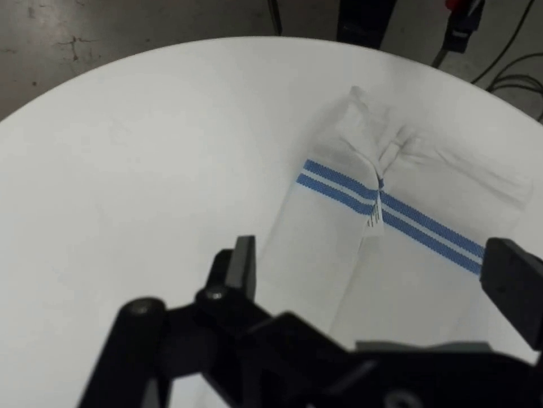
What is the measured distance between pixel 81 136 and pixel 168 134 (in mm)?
92

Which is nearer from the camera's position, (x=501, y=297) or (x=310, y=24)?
(x=501, y=297)

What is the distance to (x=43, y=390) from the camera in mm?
435

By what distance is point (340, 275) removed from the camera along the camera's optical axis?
0.386 m

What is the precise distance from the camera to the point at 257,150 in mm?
416

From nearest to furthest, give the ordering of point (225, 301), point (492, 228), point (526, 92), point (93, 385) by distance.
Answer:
1. point (93, 385)
2. point (225, 301)
3. point (492, 228)
4. point (526, 92)

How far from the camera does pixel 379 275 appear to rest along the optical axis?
389 mm

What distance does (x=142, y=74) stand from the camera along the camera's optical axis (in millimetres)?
434

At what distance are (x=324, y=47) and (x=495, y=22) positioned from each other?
3.418 ft

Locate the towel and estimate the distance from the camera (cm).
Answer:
(414, 272), 38.5 cm

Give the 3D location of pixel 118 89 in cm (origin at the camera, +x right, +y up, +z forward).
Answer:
(-15.7, 11.7, 43.6)

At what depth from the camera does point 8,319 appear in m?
0.445

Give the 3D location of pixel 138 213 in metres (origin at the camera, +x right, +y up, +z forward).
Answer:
(-0.135, -0.009, 0.428)

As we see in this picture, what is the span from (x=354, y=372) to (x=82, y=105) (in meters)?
0.439

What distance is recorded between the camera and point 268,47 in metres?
0.420

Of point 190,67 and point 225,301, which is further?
point 190,67

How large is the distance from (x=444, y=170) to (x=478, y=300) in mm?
125

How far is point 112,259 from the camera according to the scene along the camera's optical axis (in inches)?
16.94
